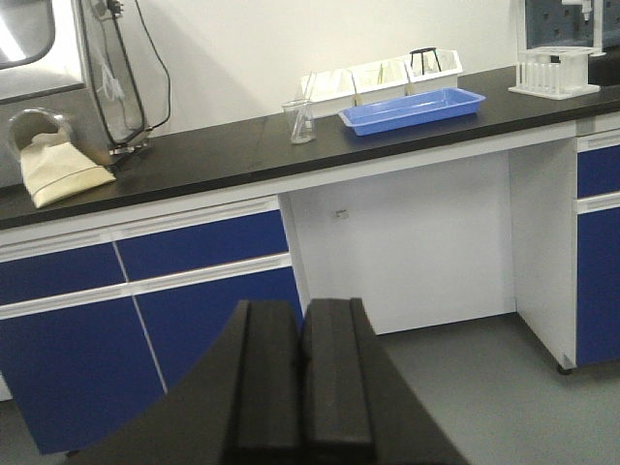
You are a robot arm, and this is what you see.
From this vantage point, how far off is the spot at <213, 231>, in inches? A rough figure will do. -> About 43 in
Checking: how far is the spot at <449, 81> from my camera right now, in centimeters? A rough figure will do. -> About 140 cm
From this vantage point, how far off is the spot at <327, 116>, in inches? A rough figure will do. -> About 56 in
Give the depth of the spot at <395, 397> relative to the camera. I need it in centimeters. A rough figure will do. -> About 8 cm
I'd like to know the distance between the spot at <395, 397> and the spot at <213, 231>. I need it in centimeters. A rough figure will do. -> About 103 cm
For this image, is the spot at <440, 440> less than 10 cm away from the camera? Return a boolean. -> True
